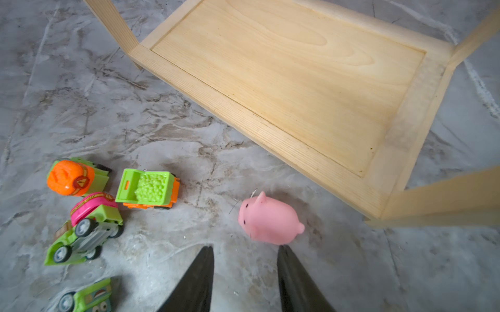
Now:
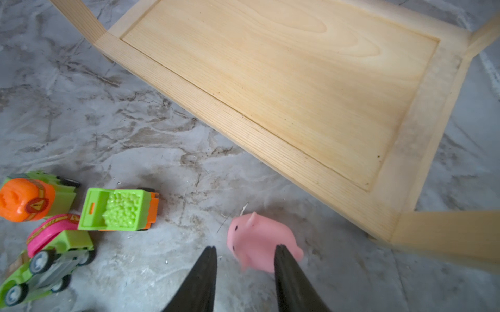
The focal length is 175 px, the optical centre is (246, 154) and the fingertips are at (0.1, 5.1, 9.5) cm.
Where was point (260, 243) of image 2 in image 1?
[267, 219]
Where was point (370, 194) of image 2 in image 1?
[363, 179]
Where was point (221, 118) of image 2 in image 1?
[235, 115]
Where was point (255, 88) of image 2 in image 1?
[264, 90]
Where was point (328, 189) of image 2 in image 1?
[326, 174]
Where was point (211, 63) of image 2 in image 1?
[227, 70]
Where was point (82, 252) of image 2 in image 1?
[114, 225]
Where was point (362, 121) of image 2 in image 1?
[357, 118]
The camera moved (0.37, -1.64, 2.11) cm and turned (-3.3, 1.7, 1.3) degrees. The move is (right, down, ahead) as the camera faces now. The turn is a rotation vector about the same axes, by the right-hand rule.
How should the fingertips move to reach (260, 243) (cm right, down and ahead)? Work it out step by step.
Same point in image 1: (267, 219)
Lens distortion: small
Without the rotation = (267, 219) rotated by (3.3, -1.7, -1.3) degrees = (263, 207)
Disparity in y = 207 − 243 = -36 px
Pixels from centre = 207 − 154 = 53 px
Depth = (focal length × move down − pixels from centre × move ahead) / disparity = (175 × (-1.64) − 53 × 2.11) / (-36) = (-287 − 111.83) / (-36) = -398.83 / (-36) = 11.1 cm
Right of the camera ≈ 0.9 cm
Down from the camera ≈ 5.2 cm
Offset = (right, down, depth) − fingertips = (0.9, 5.2, 11.1) − (0.1, 5.1, 9.5) = (0.8, 0.1, 1.6) cm
Between the fingers? maybe
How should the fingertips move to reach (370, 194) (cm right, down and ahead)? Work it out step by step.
Same point in image 1: (363, 179)
Lens distortion: small
Without the rotation = (363, 179) rotated by (3.3, -1.7, -1.3) degrees = (355, 166)
Disparity in y = 166 − 194 = -28 px
Pixels from centre = 166 − 154 = 12 px
Depth = (focal length × move down − pixels from centre × move ahead) / disparity = (175 × (-1.64) − 12 × 2.11) / (-28) = (-287 − 25.32) / (-28) = -312.32 / (-28) = 11.2 cm
Right of the camera ≈ 8.0 cm
Down from the camera ≈ 2.3 cm
Offset = (right, down, depth) − fingertips = (8.0, 2.3, 11.2) − (0.1, 5.1, 9.5) = (7.9, -2.8, 1.7) cm
Between the fingers? no
